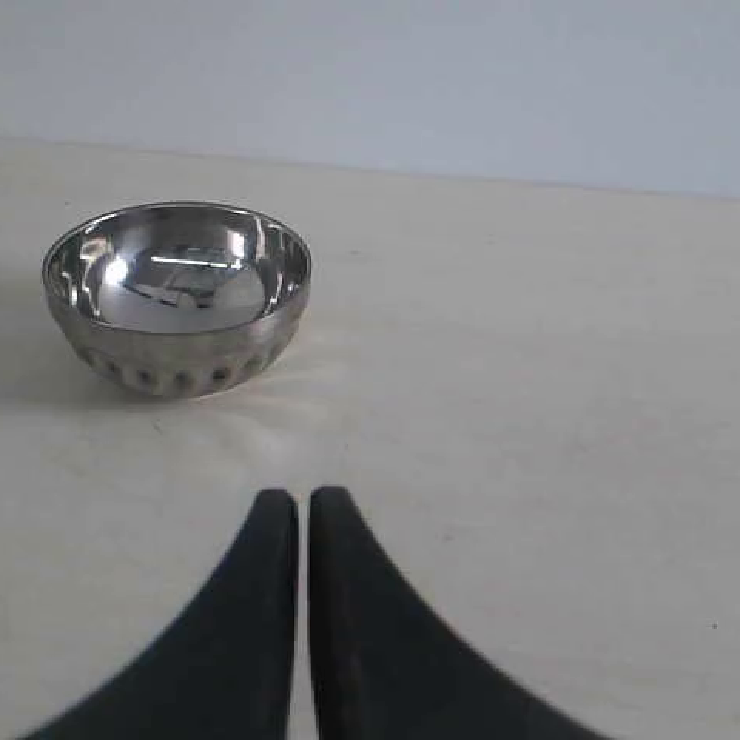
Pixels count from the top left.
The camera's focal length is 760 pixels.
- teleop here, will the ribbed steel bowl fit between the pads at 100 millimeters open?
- no
